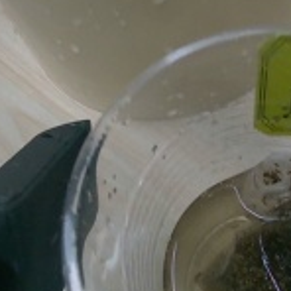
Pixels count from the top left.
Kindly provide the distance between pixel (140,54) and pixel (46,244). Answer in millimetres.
approx 82 mm

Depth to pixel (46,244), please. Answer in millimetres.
79 mm or so.

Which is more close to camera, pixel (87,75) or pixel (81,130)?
Pixel (81,130) is the nearer one.

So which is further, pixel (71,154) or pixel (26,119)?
Pixel (26,119).

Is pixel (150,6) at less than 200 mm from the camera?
Yes

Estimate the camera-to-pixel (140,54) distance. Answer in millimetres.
144 mm, roughly.

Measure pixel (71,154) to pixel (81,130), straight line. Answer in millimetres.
It comes to 7 mm.

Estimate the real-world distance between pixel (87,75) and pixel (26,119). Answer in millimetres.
It's about 46 mm.

